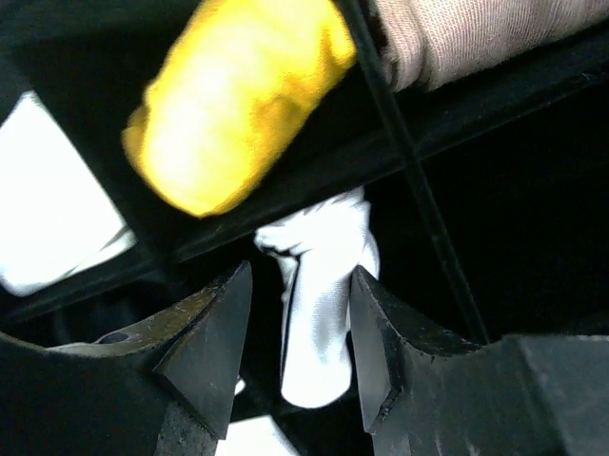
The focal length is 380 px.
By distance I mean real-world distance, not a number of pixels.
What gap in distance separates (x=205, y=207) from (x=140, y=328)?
2.17 inches

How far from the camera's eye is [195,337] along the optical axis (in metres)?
0.081

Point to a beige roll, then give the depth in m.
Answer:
[476,32], 0.099 m

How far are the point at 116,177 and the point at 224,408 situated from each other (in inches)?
3.09

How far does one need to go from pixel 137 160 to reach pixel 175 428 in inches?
3.36

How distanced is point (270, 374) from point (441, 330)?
9.4cm

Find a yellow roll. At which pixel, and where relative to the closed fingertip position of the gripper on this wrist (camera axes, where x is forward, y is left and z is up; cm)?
(239,95), offset (-3.8, 1.6, 5.7)

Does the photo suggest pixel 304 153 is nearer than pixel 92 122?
No

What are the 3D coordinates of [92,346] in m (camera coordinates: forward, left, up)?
(0.070, 0.041, -0.023)

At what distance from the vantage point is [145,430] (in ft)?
0.208

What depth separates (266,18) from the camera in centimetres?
9.9

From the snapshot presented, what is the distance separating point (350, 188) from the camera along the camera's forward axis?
0.366ft

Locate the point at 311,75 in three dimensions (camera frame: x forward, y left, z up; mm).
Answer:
(111, 0, 45)

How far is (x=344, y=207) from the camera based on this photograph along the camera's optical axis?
0.133 m

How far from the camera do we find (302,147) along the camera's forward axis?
0.151 meters

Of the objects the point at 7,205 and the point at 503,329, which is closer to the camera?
the point at 7,205

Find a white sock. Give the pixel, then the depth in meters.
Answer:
(319, 324), 0.139 meters

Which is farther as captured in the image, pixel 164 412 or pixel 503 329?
pixel 503 329

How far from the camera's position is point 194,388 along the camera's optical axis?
0.081 metres

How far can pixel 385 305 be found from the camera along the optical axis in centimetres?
9.9
